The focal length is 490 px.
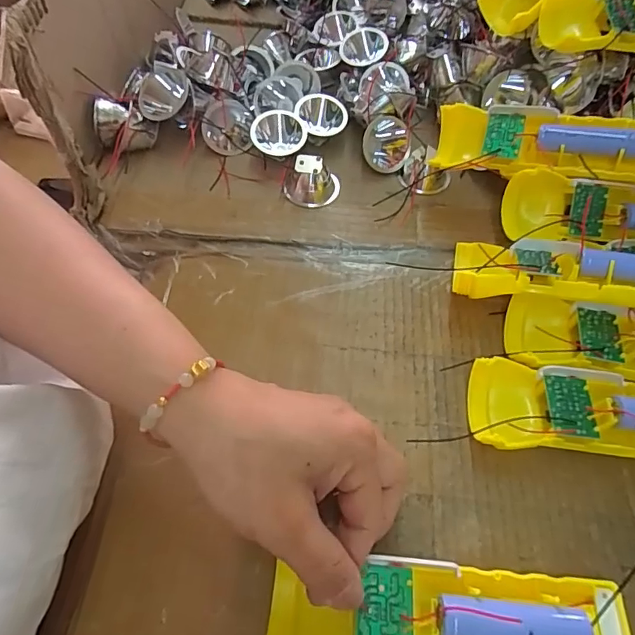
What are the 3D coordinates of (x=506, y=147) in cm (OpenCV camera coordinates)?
(12.9, -11.6, 31.3)

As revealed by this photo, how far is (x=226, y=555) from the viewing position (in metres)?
0.267

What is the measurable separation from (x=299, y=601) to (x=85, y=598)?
0.109 m

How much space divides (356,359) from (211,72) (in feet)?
0.796

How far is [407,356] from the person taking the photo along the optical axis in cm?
31.6

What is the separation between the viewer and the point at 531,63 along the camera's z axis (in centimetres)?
36.2

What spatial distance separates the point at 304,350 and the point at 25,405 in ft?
0.518

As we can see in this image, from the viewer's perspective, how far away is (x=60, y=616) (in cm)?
26.0

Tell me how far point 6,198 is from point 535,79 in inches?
15.14

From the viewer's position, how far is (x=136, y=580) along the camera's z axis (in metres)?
0.266

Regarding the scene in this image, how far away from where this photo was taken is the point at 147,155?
0.384 metres

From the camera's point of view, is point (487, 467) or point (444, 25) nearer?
point (487, 467)

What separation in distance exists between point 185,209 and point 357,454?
0.232 metres

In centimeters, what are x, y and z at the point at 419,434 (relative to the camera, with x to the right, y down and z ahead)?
(6.1, 6.6, 29.3)

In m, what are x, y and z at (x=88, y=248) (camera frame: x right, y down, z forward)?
(-0.108, -0.034, 0.235)

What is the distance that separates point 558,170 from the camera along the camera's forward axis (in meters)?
0.302

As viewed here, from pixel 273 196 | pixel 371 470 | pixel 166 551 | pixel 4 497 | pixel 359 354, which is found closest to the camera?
pixel 4 497

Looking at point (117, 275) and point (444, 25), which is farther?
point (444, 25)

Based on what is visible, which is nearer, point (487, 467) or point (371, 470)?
point (371, 470)

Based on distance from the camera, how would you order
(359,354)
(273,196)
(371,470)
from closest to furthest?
(371,470) < (359,354) < (273,196)

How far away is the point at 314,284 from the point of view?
34.6 centimetres

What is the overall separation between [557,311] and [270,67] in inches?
12.39

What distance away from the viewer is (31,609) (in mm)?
202
